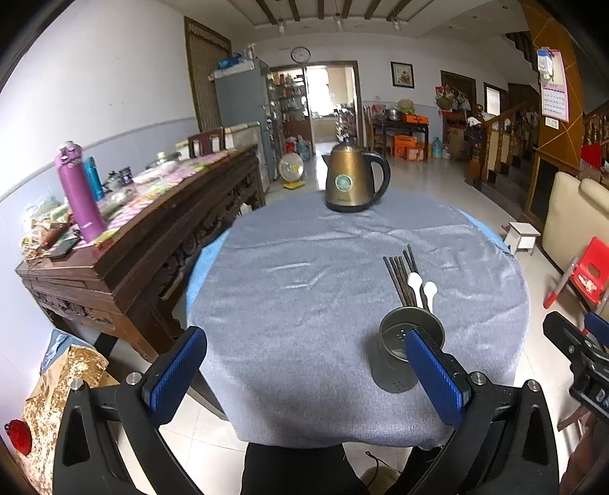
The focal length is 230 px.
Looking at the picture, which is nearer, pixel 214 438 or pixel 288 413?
pixel 288 413

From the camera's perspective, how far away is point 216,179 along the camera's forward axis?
0.684m

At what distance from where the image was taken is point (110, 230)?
0.349 metres

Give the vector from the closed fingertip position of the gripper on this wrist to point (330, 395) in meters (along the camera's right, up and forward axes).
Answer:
(0.036, -0.150, 0.153)

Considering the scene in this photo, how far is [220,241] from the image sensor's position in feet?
2.162

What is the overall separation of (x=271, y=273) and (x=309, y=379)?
26.4 centimetres

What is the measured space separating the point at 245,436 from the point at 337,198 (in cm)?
66.6

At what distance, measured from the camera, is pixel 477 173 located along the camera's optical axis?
2.473 meters

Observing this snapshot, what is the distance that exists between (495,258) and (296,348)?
538 millimetres

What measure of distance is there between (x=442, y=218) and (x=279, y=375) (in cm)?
65.4

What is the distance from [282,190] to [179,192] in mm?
2422

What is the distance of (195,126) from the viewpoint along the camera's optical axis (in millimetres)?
2079

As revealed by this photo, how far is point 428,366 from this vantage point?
0.273 feet

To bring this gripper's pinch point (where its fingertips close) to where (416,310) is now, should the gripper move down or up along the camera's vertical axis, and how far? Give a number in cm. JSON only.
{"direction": "down", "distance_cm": 2.7}

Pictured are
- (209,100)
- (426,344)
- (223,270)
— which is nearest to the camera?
(426,344)

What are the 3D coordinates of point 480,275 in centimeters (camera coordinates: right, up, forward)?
(40.4, -3.3, 42.1)

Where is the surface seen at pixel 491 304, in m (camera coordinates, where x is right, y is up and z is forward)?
(0.378, -0.086, 0.354)

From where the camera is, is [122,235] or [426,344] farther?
[122,235]

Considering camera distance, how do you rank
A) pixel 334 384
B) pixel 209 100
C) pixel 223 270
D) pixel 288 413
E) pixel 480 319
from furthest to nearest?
pixel 209 100, pixel 223 270, pixel 480 319, pixel 334 384, pixel 288 413

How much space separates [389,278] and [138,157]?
1844 millimetres

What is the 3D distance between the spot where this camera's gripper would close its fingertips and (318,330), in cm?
26.2

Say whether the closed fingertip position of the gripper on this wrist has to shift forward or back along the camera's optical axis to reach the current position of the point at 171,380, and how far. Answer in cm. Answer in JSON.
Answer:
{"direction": "back", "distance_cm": 6.0}

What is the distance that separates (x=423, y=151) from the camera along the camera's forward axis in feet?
11.853

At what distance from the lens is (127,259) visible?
33.6 cm

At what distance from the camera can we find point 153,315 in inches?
15.75

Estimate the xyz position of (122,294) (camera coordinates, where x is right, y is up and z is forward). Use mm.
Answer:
(-318, -57, 316)
